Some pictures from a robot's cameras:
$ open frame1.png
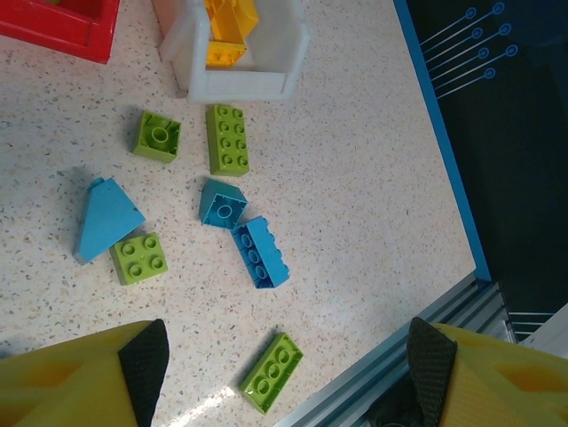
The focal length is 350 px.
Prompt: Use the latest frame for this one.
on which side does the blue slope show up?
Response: left

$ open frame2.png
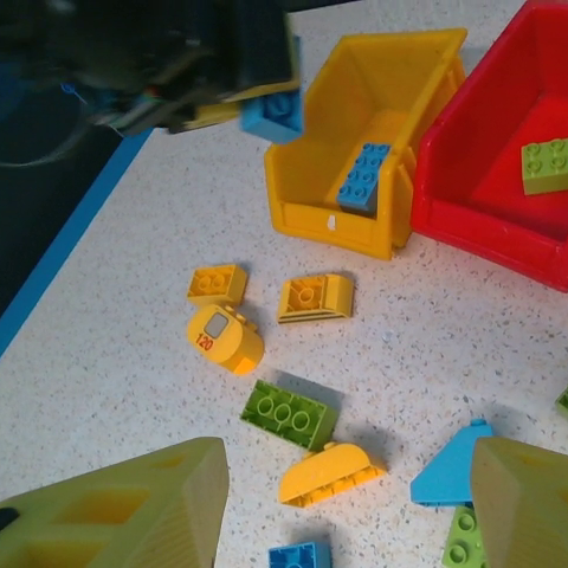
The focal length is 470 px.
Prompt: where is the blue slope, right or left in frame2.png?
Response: right

